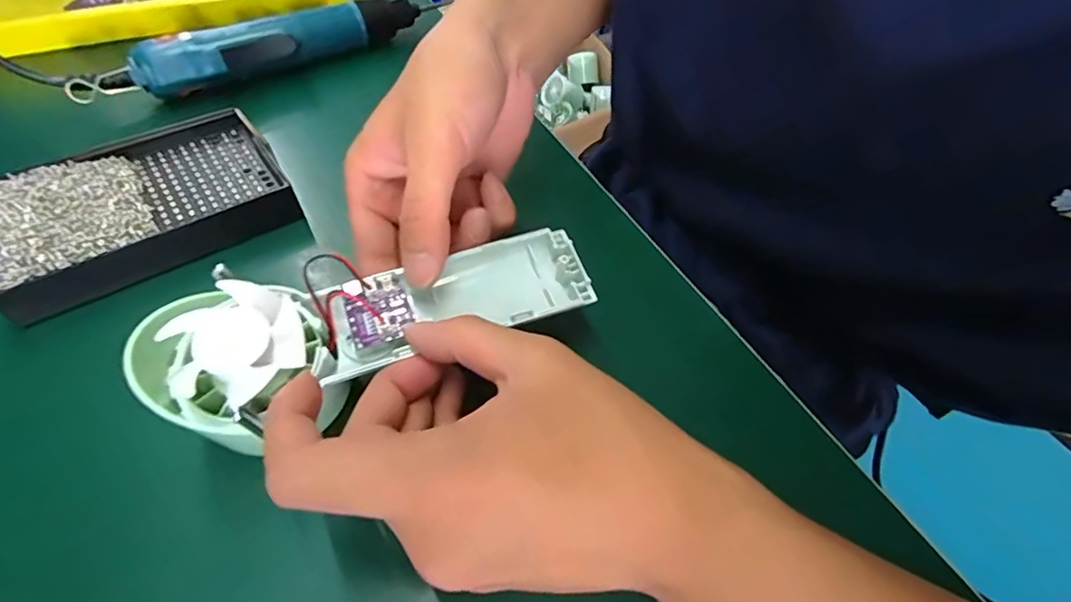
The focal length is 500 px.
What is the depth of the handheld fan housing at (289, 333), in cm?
21.4
